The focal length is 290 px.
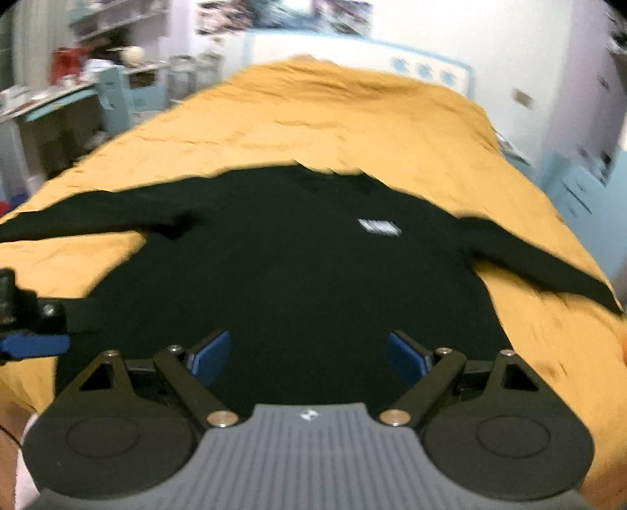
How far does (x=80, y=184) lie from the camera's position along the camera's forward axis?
55.2cm

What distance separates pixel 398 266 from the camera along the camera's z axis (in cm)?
46.1

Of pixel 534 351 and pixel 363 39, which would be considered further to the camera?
pixel 363 39

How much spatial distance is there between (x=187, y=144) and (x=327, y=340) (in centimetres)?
72.8

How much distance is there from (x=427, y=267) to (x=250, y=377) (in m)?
0.328

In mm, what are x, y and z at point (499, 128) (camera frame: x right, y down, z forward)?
(1348, -990, 1659)

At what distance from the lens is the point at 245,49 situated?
1.726m

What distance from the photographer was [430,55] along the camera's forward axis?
1.487 metres

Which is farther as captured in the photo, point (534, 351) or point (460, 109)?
point (460, 109)

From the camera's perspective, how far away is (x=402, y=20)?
139.1cm

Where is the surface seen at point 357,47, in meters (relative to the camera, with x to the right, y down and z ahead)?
(0.299, -1.471, 1.588)

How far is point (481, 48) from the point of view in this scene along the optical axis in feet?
4.388

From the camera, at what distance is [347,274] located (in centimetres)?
43.5

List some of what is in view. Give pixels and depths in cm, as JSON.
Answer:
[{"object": "headboard", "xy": [353, 51], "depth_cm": 161.1}, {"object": "yellow bed", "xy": [333, 118], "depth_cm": 114.4}, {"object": "black sweater", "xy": [298, 275], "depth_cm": 41.6}]

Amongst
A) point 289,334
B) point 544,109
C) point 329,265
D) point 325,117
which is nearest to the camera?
point 289,334

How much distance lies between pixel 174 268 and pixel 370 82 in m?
1.599

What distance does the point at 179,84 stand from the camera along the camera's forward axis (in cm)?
164.0

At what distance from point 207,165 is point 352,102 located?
3.570 ft
